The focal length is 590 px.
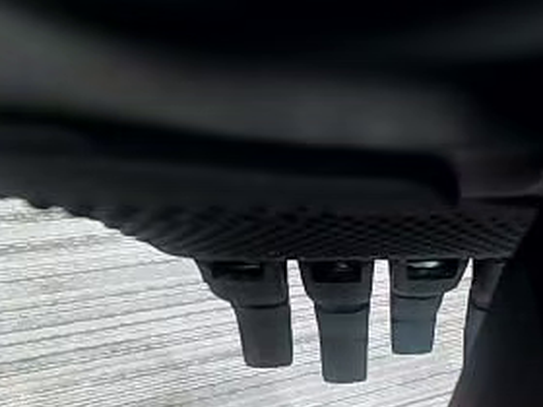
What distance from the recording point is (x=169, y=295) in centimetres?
59.1

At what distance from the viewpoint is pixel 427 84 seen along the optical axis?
0.180 ft

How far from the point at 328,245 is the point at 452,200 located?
2.6 centimetres

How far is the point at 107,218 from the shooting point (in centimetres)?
8.7

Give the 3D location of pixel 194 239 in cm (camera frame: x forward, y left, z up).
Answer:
(9.5, 1.1, -0.6)

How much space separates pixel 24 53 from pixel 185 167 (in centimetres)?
1.6

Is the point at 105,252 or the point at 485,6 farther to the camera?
the point at 105,252

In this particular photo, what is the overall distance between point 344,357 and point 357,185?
12.0 cm

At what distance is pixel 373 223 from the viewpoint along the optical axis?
0.083 meters

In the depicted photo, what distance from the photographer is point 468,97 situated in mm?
55

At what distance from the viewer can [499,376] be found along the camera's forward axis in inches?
2.47

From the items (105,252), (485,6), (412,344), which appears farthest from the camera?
(105,252)

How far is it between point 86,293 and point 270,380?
0.611ft

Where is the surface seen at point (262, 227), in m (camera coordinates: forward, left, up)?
(0.088, 0.001, -0.004)

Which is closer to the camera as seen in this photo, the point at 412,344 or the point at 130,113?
the point at 130,113

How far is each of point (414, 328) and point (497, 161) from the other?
0.102m

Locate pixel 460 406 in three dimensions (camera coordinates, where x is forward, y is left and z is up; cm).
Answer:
(7.0, -2.4, -2.6)

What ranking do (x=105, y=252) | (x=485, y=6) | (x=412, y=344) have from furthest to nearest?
1. (x=105, y=252)
2. (x=412, y=344)
3. (x=485, y=6)

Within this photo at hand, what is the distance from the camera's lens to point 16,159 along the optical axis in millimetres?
71

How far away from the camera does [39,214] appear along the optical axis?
1.982ft

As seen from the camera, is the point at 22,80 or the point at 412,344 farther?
the point at 412,344

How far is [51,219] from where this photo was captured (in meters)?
0.603
